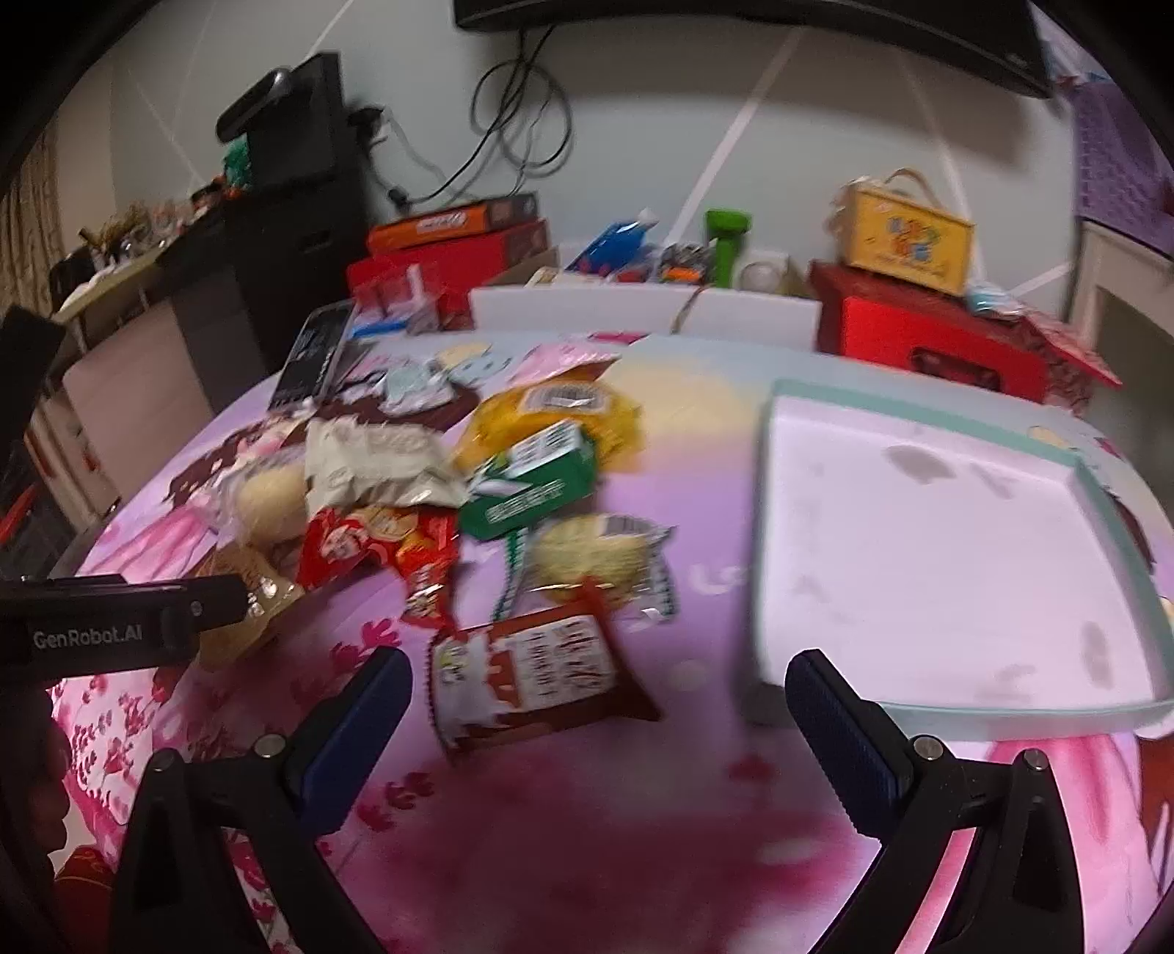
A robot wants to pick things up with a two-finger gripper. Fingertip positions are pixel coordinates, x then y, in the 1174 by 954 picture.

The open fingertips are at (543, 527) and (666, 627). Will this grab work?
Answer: No

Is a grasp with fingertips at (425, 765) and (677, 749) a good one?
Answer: No

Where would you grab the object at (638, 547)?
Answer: [[421, 658], [627, 627]]

